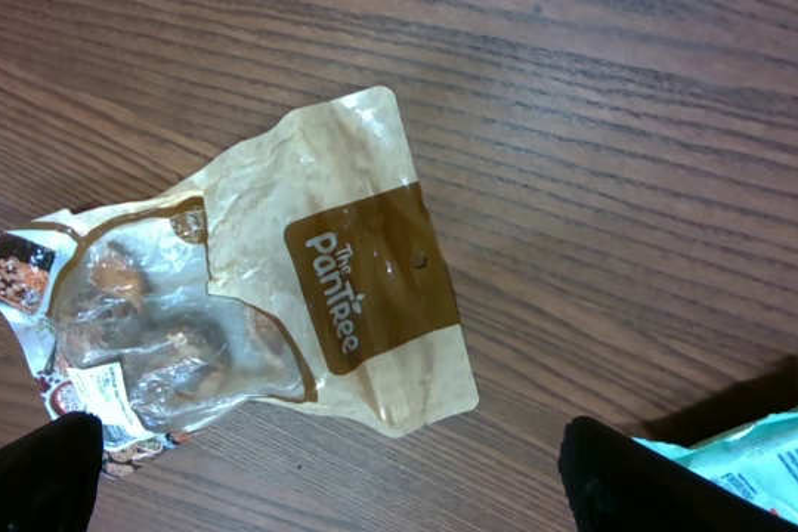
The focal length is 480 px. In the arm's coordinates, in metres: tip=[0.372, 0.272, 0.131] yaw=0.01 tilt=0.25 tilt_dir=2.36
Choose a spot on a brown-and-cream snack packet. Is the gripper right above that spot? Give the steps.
Brown-and-cream snack packet: at (290, 311)
Where the gripper would land: (384, 276)
Error right in the picture ≈ -0.039 m
Error up in the picture ≈ -0.014 m
Picture right, in the arm's axes = (cos(yaw), sin(yaw)) = (cos(0.01), sin(0.01)) = (1.000, 0.010)
Picture up, in the arm's axes = (-sin(yaw), cos(yaw)) = (-0.010, 1.000)
Move = error right × picture right + error up × picture up = -0.039 × (1.000, 0.010) + (-0.014) × (-0.010, 1.000) = (-0.039, -0.014) m
New position = tip + move = (0.372, 0.272) + (-0.039, -0.014) = (0.333, 0.258) m
Distance to move = √((-0.039)² + (-0.014)²) = 0.041 m
Lined up (within 0.02 m)? 0.041 ≥ 0.02, so no
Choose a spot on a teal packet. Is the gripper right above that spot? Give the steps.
Teal packet: at (754, 458)
Where the gripper would land: (384, 276)
Error right in the picture ≈ 0.147 m
Error up in the picture ≈ -0.060 m
Picture right, in the arm's axes = (cos(yaw), sin(yaw)) = (cos(0.01), sin(0.01)) = (1.000, 0.010)
Picture up, in the arm's axes = (-sin(yaw), cos(yaw)) = (-0.010, 1.000)
Move = error right × picture right + error up × picture up = 0.147 × (1.000, 0.010) + (-0.060) × (-0.010, 1.000) = (0.148, -0.059) m
New position = tip + move = (0.372, 0.272) + (0.148, -0.059) = (0.520, 0.213) m
Distance to move = √(0.148² + (-0.059)²) = 0.159 m
Lined up (within 0.02 m)? 0.159 ≥ 0.02, so no
